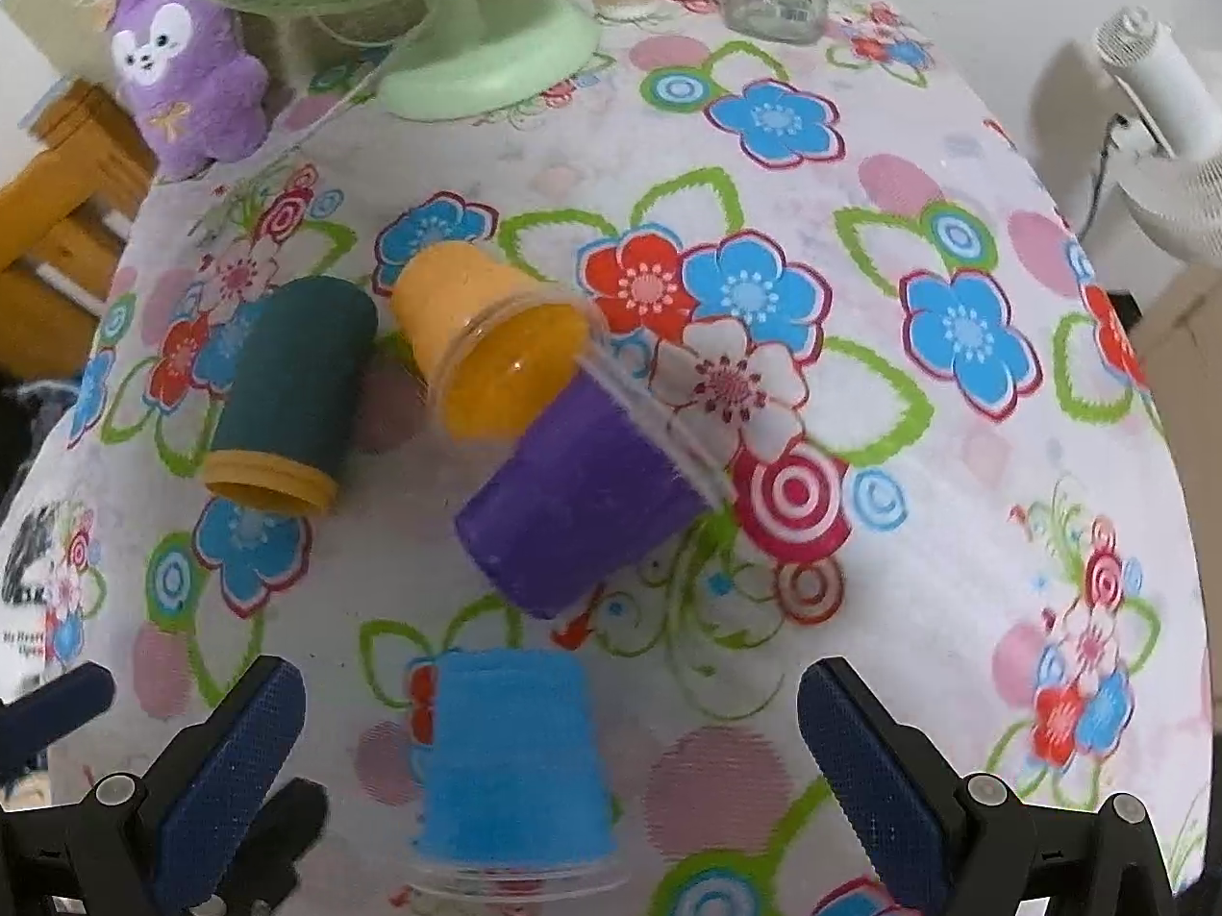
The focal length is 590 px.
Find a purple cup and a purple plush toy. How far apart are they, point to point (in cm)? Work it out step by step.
Purple cup: pixel (601, 480), depth: about 18.2 cm
Purple plush toy: pixel (195, 89), depth: about 32.5 cm
Offset across the image: about 43.5 cm
Depth offset = 32.5 - 18.2 = 14.3 cm
Straight-line distance = sqrt(offset across the image^2 + depth offset^2) = sqrt(43.5^2 + 14.3^2) = 45.8 cm
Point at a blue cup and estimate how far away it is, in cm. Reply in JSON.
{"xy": [520, 701], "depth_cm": 17.7}
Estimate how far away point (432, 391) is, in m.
0.211
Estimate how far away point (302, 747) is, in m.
0.240
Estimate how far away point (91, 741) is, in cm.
26.6
